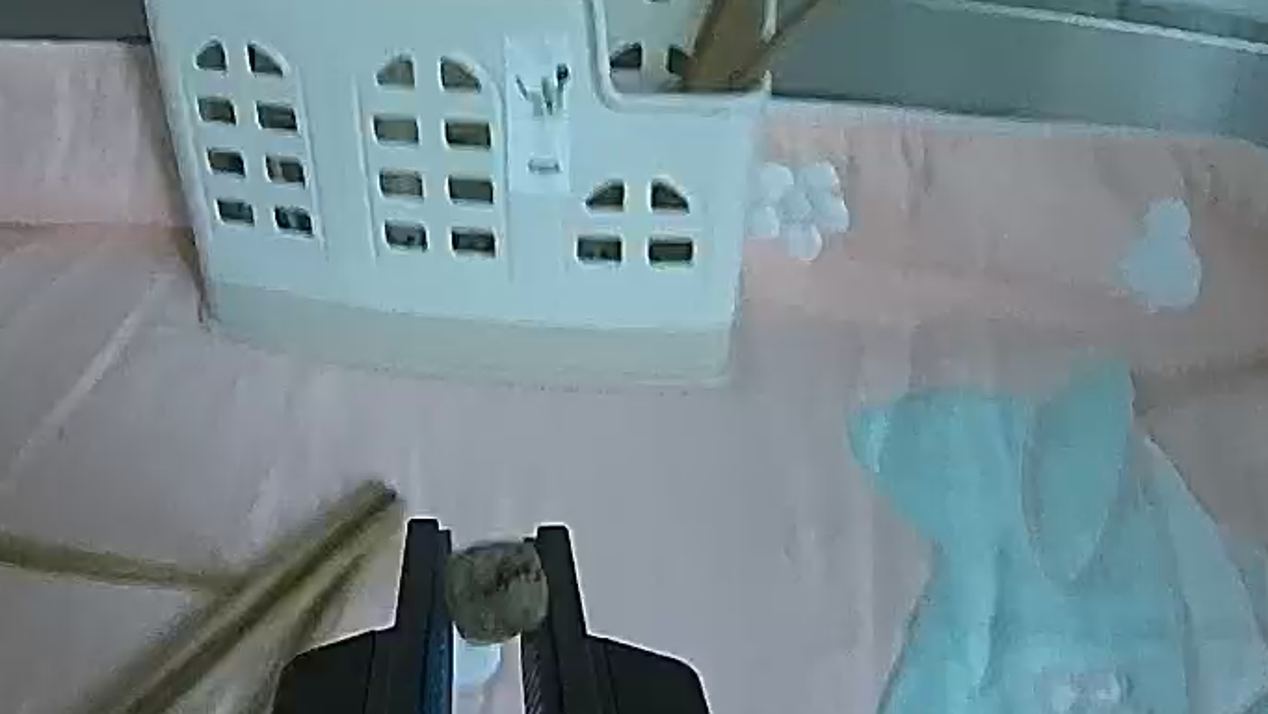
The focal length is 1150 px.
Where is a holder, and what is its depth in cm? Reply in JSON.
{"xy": [458, 162], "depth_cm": 34.4}
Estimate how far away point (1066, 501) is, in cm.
32.5
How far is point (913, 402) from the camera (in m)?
0.367
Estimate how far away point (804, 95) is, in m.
0.390
